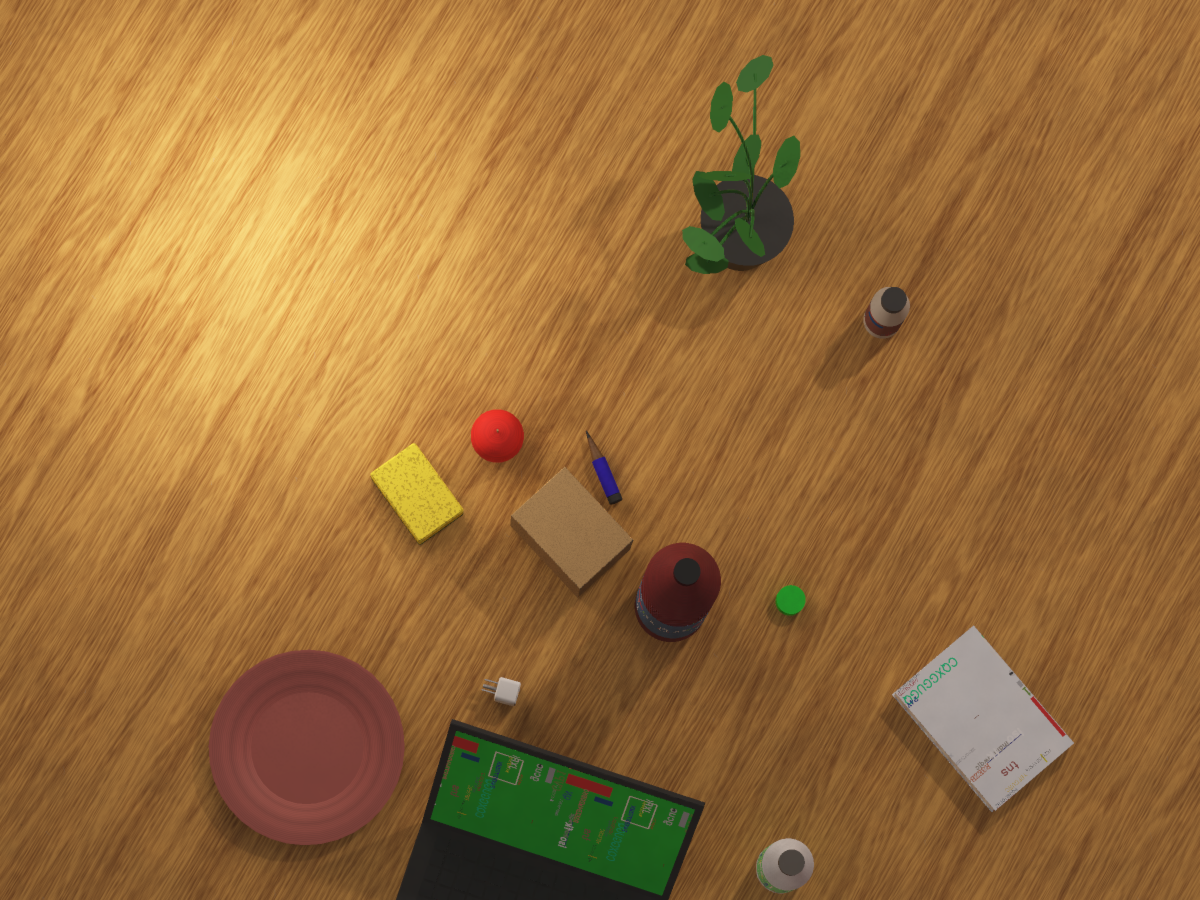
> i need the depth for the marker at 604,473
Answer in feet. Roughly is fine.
13 feet.
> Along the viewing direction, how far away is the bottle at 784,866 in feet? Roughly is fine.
13 feet.
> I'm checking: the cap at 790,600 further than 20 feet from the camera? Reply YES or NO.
NO.
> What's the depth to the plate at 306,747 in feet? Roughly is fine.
13 feet.
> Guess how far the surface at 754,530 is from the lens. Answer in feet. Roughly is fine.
13 feet.
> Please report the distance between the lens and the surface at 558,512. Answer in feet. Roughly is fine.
13 feet.
